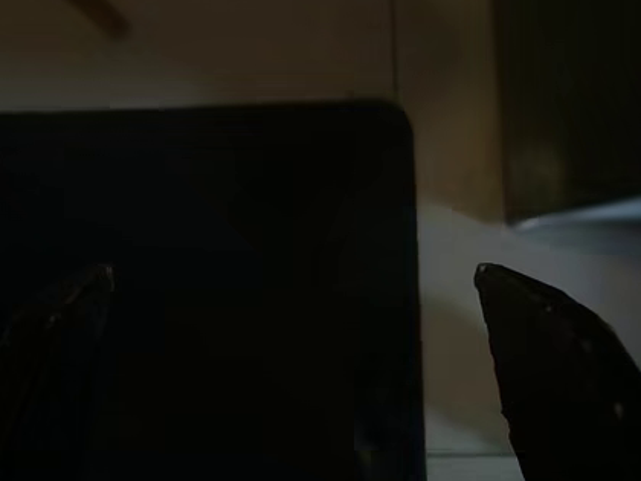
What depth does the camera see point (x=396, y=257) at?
Depth: 60.8 centimetres.

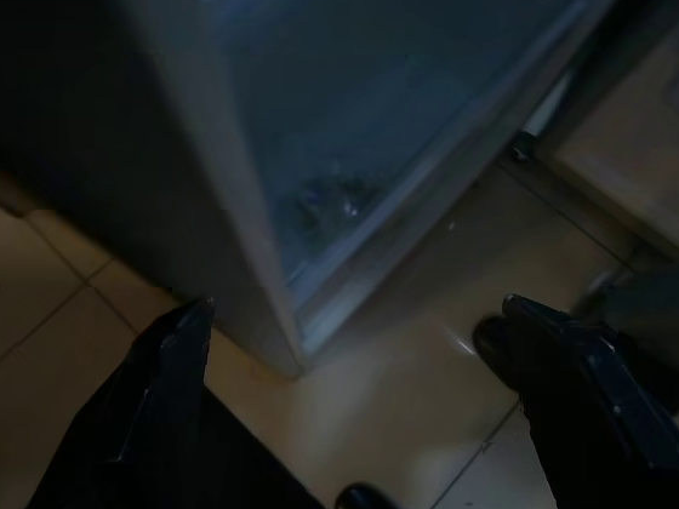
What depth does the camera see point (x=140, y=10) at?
Depth: 8.8 centimetres.

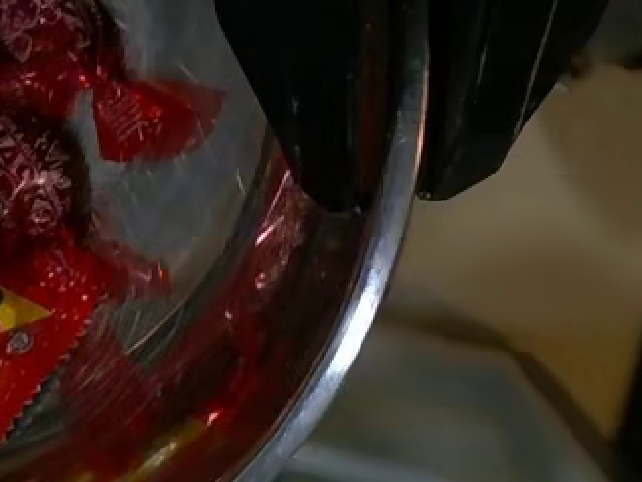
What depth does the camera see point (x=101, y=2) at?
Depth: 14.8 centimetres.

